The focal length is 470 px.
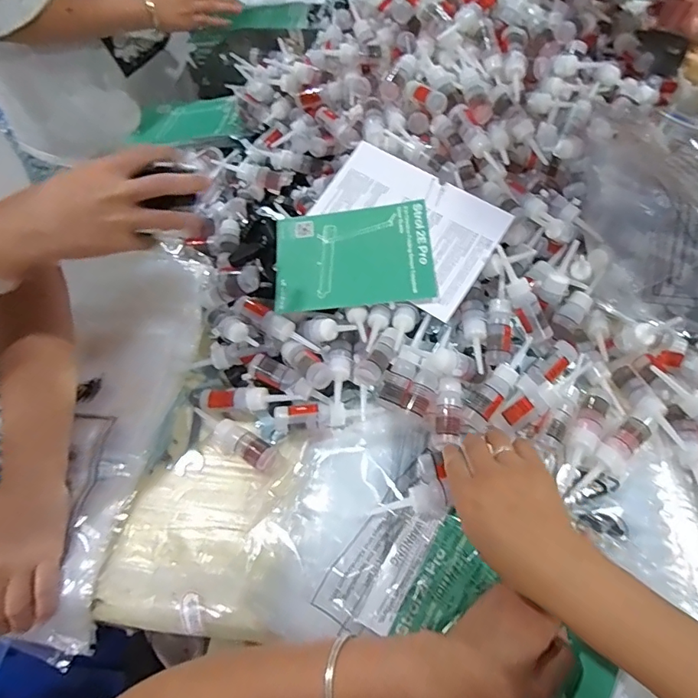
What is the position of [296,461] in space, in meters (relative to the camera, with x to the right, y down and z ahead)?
(-0.050, 0.112, 0.488)

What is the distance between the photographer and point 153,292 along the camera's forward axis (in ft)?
1.928

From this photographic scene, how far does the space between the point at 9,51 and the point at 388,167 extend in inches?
24.47

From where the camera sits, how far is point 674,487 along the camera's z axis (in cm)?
42.2

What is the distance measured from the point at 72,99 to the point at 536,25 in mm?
772

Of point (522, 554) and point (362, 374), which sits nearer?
point (522, 554)

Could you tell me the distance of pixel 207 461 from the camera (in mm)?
516

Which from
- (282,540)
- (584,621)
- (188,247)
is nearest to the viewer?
(584,621)

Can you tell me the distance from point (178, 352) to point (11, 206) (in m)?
0.226

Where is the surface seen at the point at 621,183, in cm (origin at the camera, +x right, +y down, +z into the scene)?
(33.6, -20.4, 54.4)

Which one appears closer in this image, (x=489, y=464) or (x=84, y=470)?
(x=489, y=464)

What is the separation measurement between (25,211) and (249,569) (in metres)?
0.350

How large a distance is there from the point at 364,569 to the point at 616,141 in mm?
599

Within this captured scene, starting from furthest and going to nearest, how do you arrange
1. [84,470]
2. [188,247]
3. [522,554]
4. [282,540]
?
[188,247] → [84,470] → [282,540] → [522,554]

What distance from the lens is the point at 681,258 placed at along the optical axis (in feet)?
1.583

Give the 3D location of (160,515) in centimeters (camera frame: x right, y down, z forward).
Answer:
(-18.1, 16.1, 48.7)

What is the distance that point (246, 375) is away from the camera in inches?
20.16

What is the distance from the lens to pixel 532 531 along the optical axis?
322 millimetres

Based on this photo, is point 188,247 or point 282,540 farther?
point 188,247

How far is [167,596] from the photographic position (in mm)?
454

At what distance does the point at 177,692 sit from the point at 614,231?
0.613 meters

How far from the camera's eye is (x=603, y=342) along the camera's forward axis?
49.5 cm

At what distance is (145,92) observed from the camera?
2.971ft
